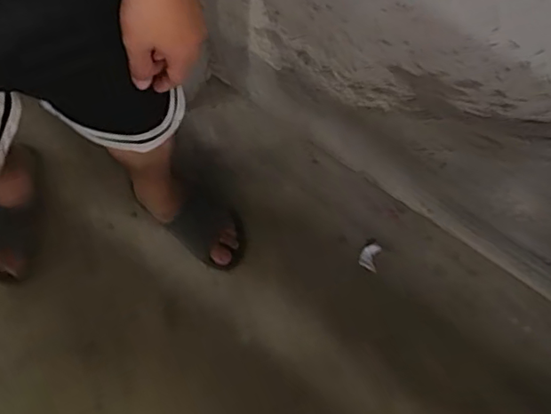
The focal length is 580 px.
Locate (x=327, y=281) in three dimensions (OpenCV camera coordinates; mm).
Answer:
(101, 146, 1145)

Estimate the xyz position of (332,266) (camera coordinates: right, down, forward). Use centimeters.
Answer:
(11.3, 11.8, 115.4)

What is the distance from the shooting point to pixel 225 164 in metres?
1.18

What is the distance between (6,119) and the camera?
748 millimetres

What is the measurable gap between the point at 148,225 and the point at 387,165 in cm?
48.4

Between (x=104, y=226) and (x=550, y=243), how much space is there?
82.3 centimetres

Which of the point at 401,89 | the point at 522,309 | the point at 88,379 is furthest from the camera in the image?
the point at 522,309

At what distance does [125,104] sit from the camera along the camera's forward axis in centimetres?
70.5

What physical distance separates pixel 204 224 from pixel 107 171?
8.86 inches

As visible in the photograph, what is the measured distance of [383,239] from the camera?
46.50 inches

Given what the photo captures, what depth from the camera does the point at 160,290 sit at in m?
1.12

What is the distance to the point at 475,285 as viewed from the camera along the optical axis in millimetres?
1193

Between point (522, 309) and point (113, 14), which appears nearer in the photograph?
point (113, 14)

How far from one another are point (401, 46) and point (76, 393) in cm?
82.5

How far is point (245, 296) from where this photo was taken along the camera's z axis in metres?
1.13

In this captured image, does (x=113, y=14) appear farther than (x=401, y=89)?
No

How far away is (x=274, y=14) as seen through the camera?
89.2 centimetres

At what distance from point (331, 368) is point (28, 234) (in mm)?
639

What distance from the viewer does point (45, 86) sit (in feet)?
2.18

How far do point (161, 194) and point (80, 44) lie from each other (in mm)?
429

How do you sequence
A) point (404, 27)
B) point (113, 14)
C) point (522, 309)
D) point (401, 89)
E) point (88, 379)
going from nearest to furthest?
point (113, 14), point (404, 27), point (401, 89), point (88, 379), point (522, 309)

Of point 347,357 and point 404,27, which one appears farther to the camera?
point 347,357

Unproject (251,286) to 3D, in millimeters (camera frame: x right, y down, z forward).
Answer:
(-48, 155, 1132)
